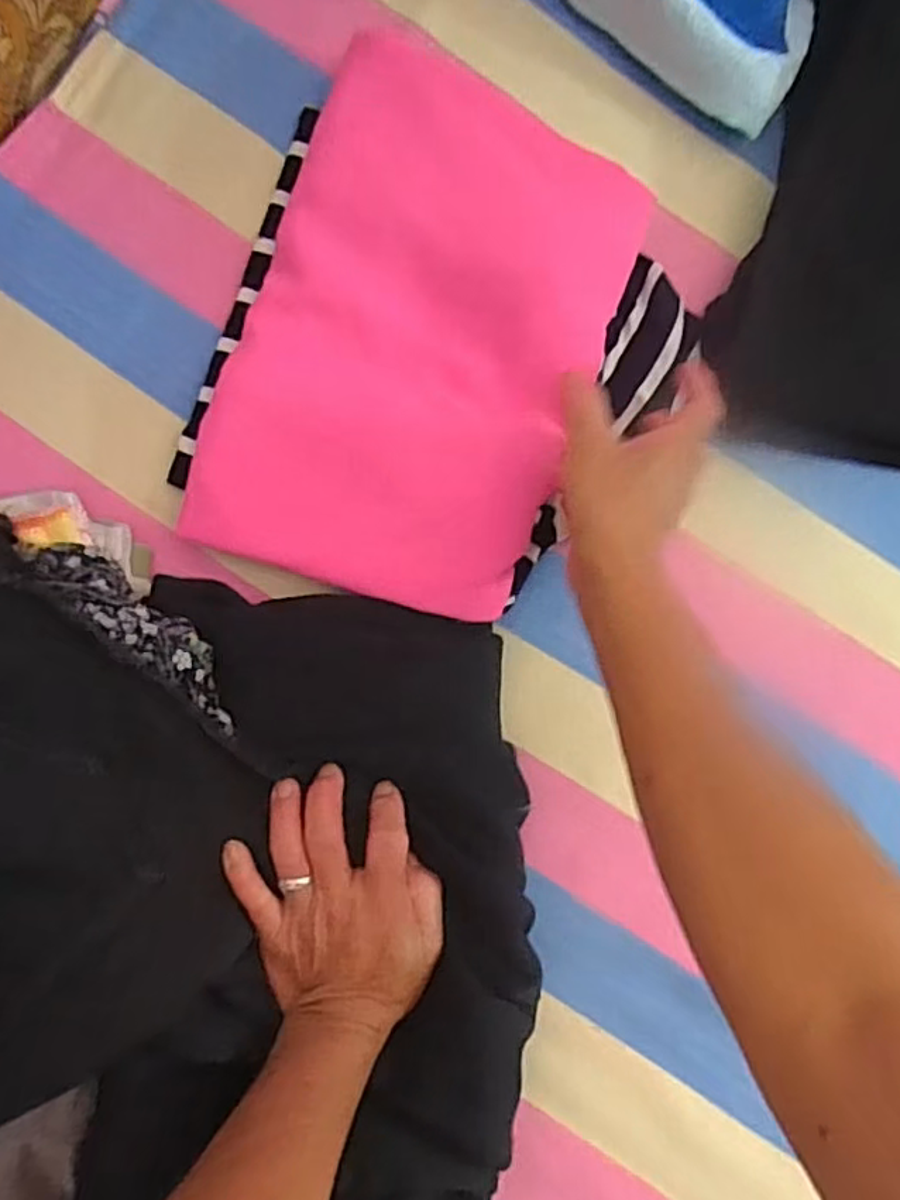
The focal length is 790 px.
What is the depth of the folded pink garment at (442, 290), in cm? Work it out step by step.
Edges: (502, 92), (316, 581)
Real size ≈ 29.0 cm
Size in the image = sqrt((502 - 316)^2 + (581 - 92)^2) = 523 px
Depth = focal length * real size / size in the image = 790 * 29.0 / 523 = 43.8 cm
